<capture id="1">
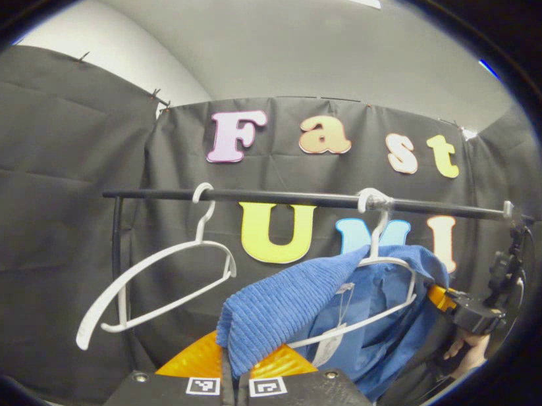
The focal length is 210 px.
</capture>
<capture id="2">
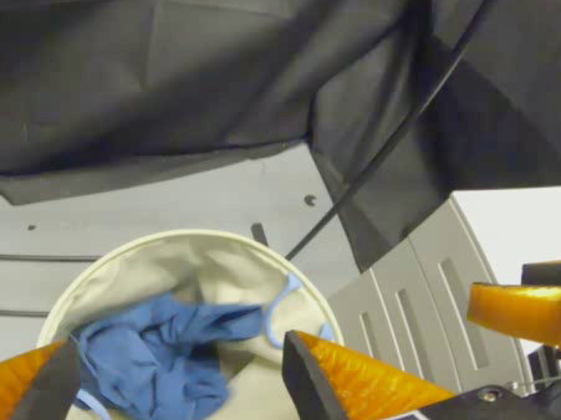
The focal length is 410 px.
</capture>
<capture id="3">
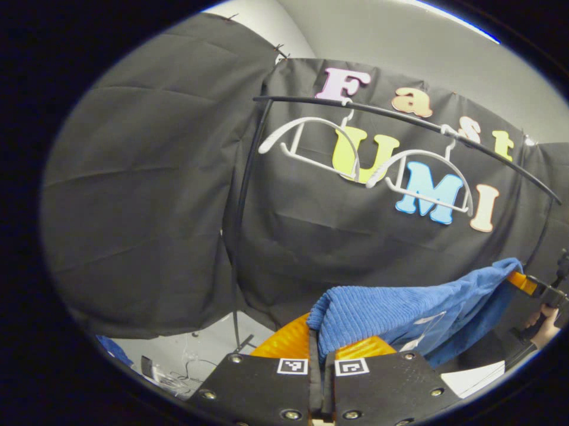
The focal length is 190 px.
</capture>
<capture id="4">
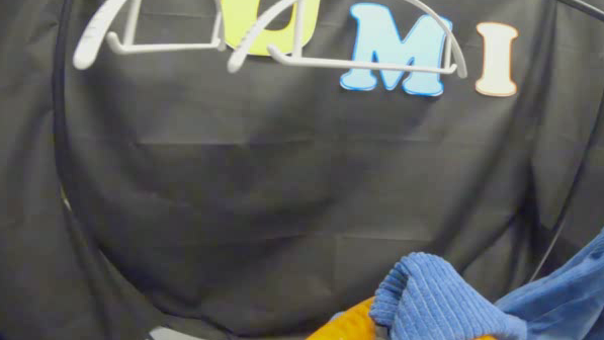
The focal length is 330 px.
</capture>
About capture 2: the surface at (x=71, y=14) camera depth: 67.3 cm.
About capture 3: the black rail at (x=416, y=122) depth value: 30.1 cm.
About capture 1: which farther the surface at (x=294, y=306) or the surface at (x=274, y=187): The surface at (x=274, y=187).
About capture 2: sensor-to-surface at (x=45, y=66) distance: 74.9 cm.
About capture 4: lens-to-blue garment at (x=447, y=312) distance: 9.1 cm.
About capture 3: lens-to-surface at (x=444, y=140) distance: 74.2 cm.
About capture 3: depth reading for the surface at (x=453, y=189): 77.2 cm.
